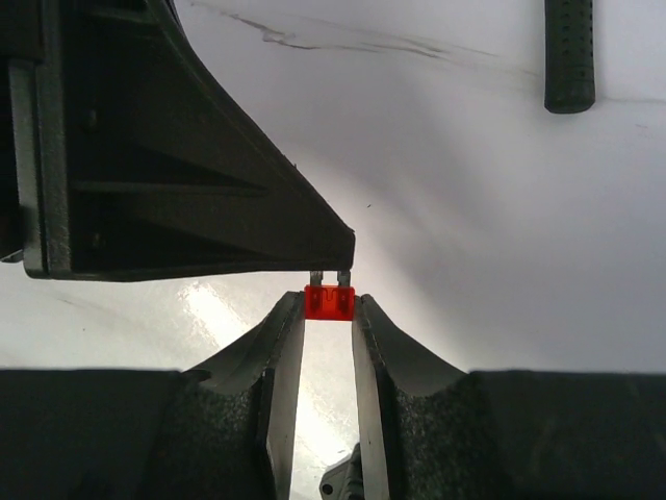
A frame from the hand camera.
Give the depth of the point at (456, 247) relative to the camera.
1) 0.372m
2) 0.198m
2
Camera-to-point at (373, 247) range?
1) 2.092m
2) 0.967m
3) 0.207m
4) 0.447m
3
Could you estimate how far the point at (325, 38) is from the camera?
1) 0.295m
2) 0.211m
2
Depth of the point at (425, 128) from the viewer?
1) 0.938m
2) 0.201m
3) 0.434m
4) 2.027m
2
The point at (41, 101) is how far from the camera?
1) 0.132m
2) 0.087m
2
How far into the scene is the point at (394, 378), counting from the camera?
1) 0.040m
2) 0.132m
3) 0.072m
3
Tell me the distance between the camera and the point at (227, 128).
1) 0.110m
2) 0.226m
1
Report the point-to-point distance between the point at (425, 128) and the point at (325, 38).
1) 0.041m
2) 0.071m
2
